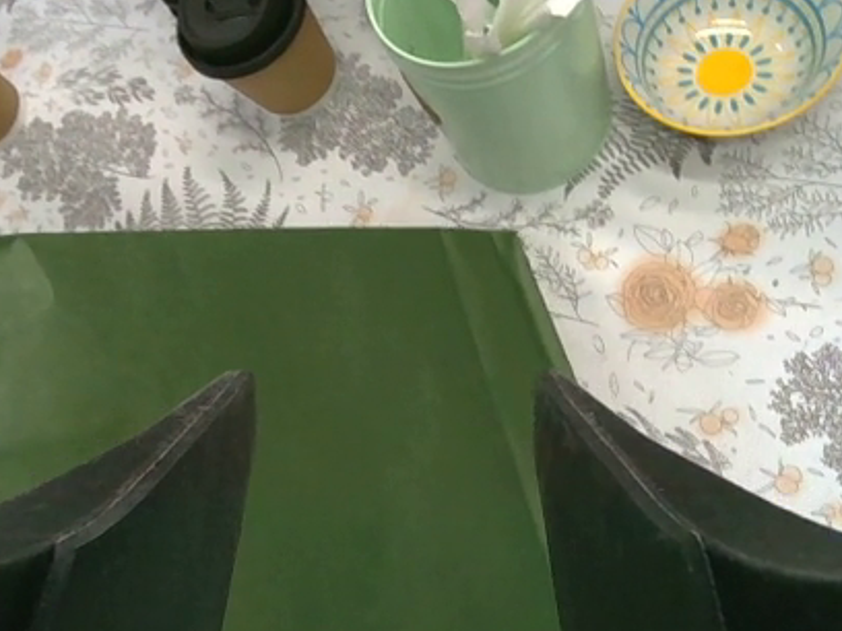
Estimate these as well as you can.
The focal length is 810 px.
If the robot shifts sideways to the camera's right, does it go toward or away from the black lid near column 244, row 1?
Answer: away from
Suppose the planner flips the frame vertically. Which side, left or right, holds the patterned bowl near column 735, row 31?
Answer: right
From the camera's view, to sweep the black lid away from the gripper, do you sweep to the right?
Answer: no
